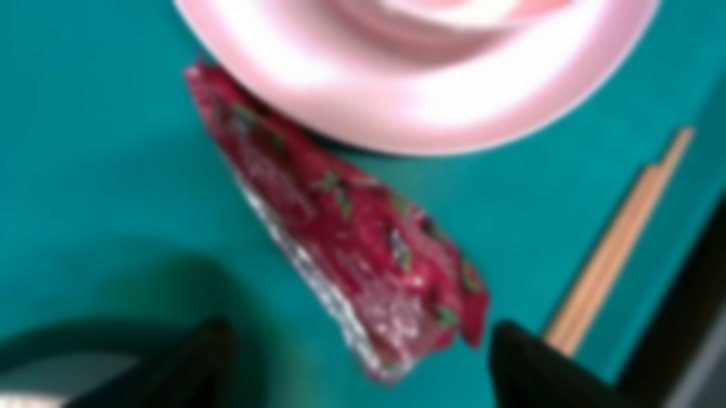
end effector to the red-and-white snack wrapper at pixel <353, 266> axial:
3.0 cm
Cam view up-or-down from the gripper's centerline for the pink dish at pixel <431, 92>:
Up
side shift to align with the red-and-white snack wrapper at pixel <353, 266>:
0.3 cm left
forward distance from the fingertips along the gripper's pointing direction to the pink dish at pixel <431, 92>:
7.3 cm
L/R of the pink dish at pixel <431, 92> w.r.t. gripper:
Right
